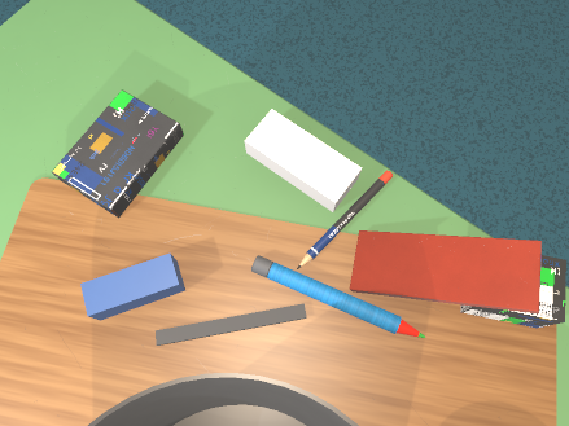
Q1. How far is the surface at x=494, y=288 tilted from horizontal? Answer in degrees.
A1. 27

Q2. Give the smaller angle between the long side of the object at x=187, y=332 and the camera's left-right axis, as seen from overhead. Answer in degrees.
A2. 10

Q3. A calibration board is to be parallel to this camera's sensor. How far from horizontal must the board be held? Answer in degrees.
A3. 18

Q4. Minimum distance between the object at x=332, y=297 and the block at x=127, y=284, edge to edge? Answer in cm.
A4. 5.5

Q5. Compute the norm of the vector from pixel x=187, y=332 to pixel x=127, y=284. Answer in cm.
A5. 5.9

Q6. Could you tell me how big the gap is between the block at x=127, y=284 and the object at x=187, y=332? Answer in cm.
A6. 2.3

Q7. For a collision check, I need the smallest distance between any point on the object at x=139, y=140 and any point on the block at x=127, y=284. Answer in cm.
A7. 5.2

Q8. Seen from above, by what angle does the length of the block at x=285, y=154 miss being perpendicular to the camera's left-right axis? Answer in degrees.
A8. 53

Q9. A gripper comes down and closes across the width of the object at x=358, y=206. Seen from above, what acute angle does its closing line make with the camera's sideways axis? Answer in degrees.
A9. 44

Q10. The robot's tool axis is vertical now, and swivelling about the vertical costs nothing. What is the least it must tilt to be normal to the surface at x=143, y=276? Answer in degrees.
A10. 0

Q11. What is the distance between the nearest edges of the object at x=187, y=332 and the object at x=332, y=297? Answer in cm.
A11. 0.6

